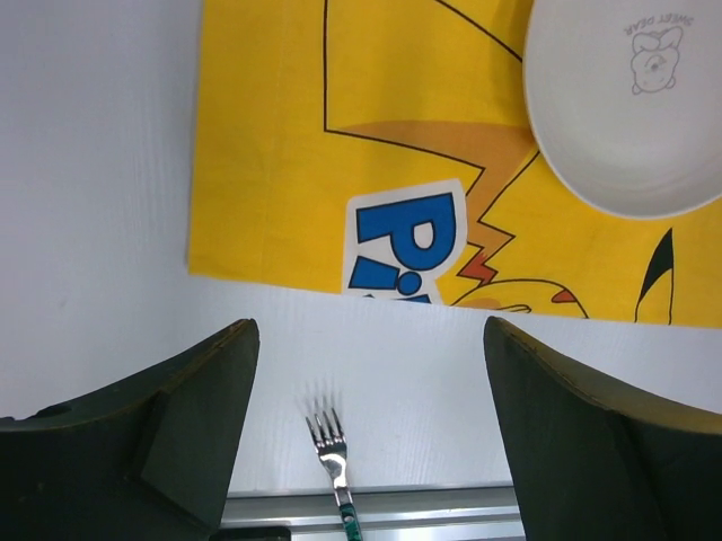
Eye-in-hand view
Prompt: Which way is the white plate seen at (623, 73) from the fingertips, left or right, and how far?
a. right 15.7 cm b. left 15.7 cm
Response: a

Prompt: Does the fork seen at (329, 438) lie closer than 9.8 cm to the tips of the claw?
a. Yes b. No
Response: b

Prompt: how far from the yellow cartoon placemat seen at (369, 163) are the gripper tips right now
a. 14.8 cm b. 10.4 cm c. 7.3 cm
Response: a

Prompt: What's the approach distance from the fingertips to the white plate seen at (623, 73)?
a. 35.9 cm b. 18.9 cm
Response: b

